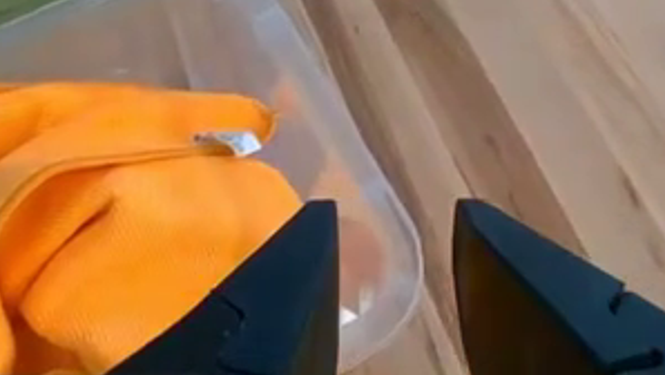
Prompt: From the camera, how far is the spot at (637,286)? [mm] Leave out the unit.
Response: 391

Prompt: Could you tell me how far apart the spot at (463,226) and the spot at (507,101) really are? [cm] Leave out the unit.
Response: 35.7

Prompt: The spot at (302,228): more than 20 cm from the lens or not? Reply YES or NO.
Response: NO

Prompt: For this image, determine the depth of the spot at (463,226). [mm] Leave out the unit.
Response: 99

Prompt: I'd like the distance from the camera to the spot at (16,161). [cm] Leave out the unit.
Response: 27.7

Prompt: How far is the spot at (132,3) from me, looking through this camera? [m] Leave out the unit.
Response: 0.313

